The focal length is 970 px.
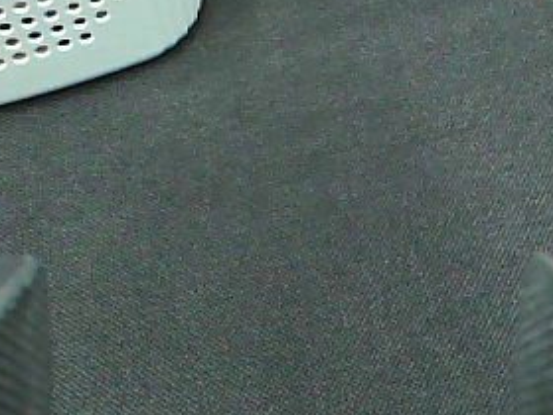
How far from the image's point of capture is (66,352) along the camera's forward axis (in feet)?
1.324

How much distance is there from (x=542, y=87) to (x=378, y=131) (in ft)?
0.255

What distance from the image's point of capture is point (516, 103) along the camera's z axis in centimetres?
43.9

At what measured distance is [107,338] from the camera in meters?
0.404

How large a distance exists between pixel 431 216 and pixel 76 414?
162 millimetres

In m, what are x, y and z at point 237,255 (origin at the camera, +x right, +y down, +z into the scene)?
(-0.016, 0.020, 0.416)

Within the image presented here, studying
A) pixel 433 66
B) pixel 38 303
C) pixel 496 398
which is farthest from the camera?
pixel 433 66

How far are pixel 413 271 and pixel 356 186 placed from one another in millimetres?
47

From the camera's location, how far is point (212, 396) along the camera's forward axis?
386 mm

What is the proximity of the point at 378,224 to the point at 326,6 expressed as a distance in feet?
0.421

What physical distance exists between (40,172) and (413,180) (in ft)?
0.559

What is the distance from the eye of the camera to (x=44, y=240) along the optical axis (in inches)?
17.03

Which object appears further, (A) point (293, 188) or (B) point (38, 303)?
(A) point (293, 188)

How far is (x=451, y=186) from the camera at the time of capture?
16.57 inches

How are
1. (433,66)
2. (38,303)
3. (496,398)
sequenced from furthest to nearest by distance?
(433,66)
(496,398)
(38,303)

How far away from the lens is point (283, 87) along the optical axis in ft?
1.510

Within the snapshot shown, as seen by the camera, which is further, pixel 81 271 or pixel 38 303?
pixel 81 271

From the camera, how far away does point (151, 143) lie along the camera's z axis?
45.3cm

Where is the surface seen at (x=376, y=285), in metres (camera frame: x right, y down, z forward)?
(0.040, 0.031, 0.401)

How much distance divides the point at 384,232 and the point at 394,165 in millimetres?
34

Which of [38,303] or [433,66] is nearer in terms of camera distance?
[38,303]

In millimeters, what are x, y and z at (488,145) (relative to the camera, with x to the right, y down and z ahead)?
(94, -27, 430)

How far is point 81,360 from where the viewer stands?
40.1 centimetres
